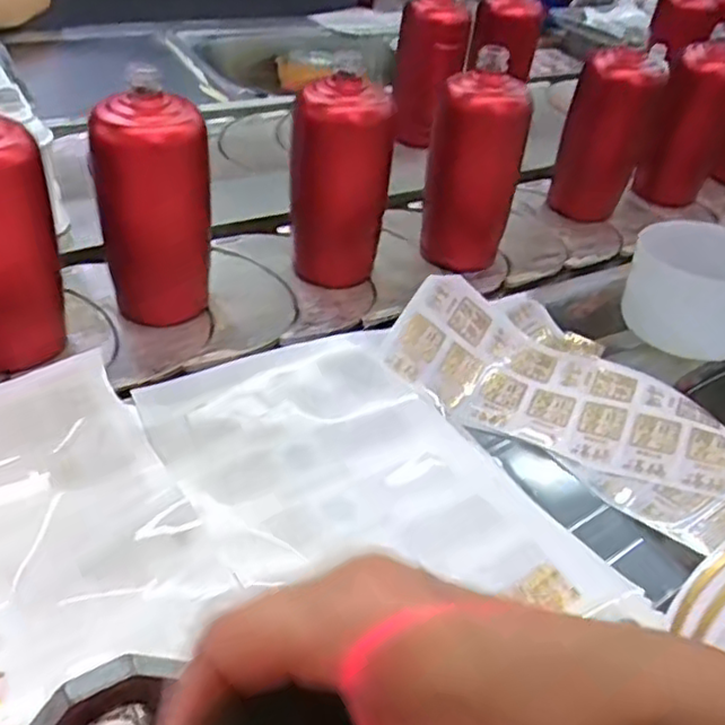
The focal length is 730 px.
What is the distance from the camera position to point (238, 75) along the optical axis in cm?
136.8

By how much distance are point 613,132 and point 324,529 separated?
1.923 feet

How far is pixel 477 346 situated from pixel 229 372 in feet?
0.704

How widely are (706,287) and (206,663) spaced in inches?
23.93

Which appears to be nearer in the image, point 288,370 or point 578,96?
point 288,370

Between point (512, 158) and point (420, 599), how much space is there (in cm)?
52.3

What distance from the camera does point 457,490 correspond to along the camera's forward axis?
49.8 cm

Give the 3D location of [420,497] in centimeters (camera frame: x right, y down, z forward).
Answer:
(3.9, 9.1, 48.9)

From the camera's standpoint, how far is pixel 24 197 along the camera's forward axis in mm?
469

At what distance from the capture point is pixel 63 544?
371 millimetres

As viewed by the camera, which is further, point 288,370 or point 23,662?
point 288,370

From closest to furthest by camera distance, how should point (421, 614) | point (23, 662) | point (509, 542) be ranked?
point (421, 614), point (23, 662), point (509, 542)

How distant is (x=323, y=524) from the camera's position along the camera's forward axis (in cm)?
46.3

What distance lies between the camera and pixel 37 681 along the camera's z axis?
0.302m

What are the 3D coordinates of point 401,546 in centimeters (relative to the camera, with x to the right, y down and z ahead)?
(2.5, 11.5, 45.7)

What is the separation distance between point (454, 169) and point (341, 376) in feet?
0.775

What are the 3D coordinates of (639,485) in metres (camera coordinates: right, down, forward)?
(0.197, 0.087, 0.516)

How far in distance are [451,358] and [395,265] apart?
0.484 feet

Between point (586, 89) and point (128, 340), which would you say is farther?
point (586, 89)

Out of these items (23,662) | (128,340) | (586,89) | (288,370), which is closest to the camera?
(23,662)

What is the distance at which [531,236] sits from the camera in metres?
0.791

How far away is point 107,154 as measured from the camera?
1.667ft

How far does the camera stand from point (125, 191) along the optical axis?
527mm
